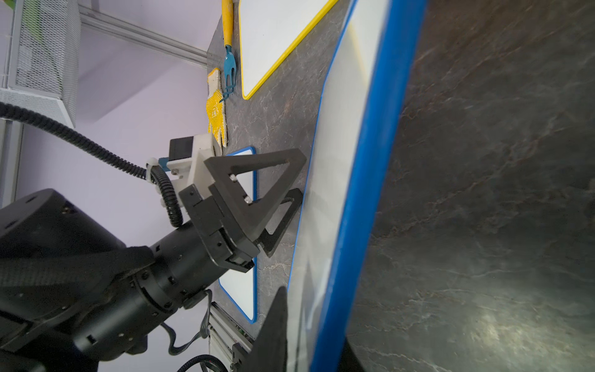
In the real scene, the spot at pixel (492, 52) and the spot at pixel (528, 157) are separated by 0.06m, point to point.
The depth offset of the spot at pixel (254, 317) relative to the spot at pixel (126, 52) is -0.22m.
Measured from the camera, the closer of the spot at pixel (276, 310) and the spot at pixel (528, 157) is the spot at pixel (276, 310).
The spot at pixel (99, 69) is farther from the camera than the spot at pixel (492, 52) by 0.41m.
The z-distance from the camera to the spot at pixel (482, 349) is 0.13m.
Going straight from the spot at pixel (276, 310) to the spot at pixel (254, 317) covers 0.34m.
